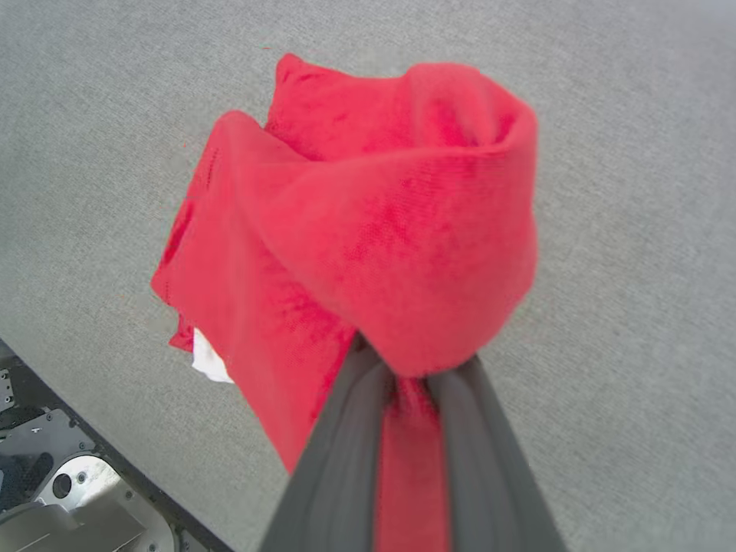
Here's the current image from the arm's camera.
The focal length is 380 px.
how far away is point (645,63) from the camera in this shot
240 millimeters

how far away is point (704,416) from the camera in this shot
191 millimeters

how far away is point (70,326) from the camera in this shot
264 millimeters

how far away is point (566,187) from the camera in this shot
222 millimeters

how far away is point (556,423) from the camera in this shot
201 millimeters

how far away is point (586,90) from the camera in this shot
237 millimeters

